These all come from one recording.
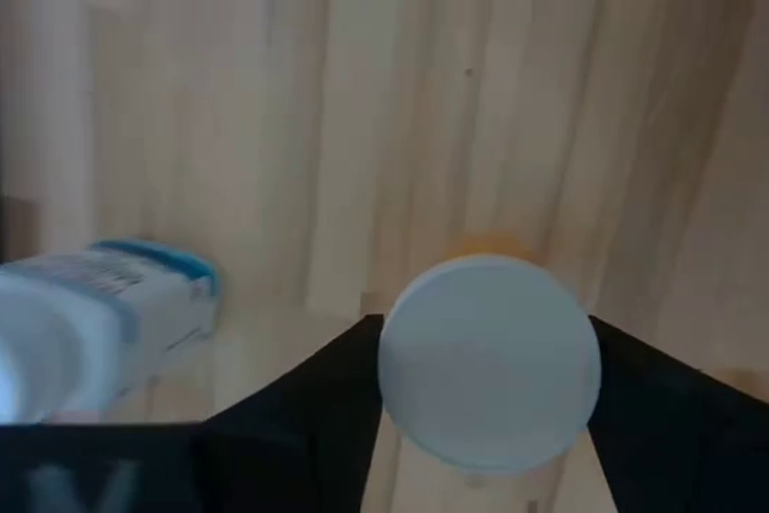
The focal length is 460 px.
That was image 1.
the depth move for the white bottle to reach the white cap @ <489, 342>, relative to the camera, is closer
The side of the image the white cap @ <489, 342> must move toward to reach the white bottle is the left.
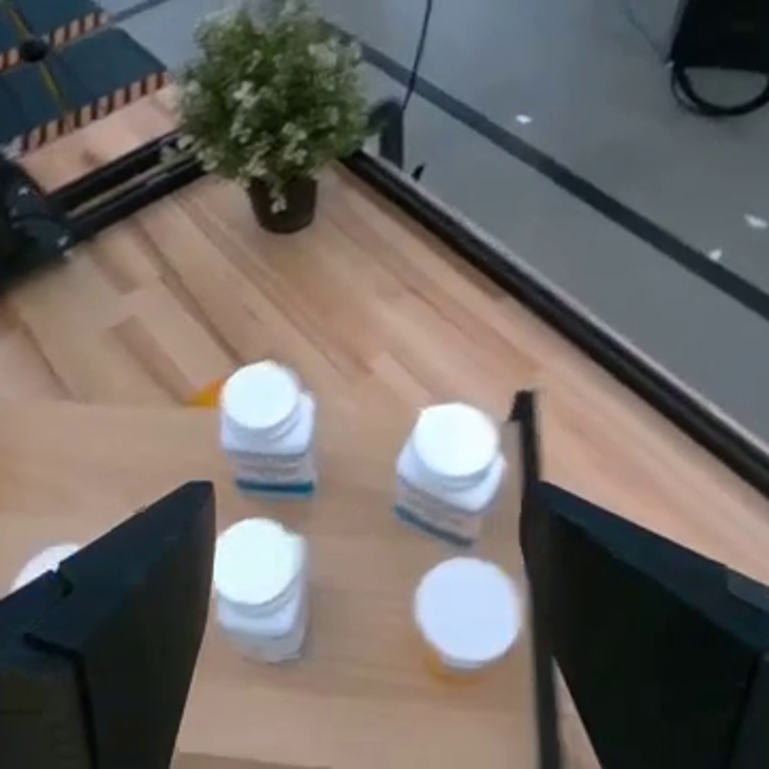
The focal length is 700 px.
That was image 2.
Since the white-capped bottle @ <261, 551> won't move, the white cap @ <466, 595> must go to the left in the image to meet it.
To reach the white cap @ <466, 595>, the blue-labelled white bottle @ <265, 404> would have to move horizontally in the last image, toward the right.
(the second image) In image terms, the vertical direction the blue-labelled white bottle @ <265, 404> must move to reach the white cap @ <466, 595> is down.
